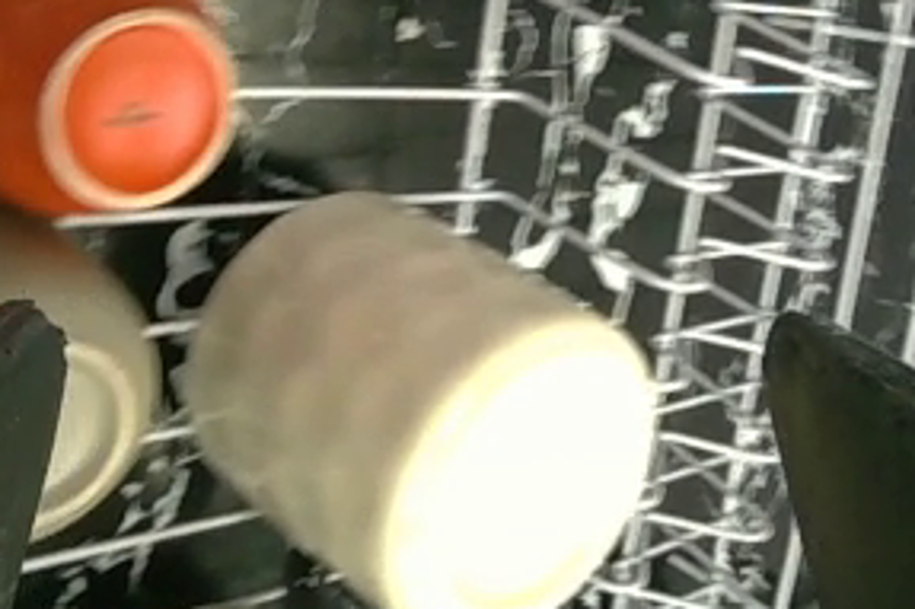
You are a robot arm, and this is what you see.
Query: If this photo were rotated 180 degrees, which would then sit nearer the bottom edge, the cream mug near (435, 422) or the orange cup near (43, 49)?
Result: the orange cup
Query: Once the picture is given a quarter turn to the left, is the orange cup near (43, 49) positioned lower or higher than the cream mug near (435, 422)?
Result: lower
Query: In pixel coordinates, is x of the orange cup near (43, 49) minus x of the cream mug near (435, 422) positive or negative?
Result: negative
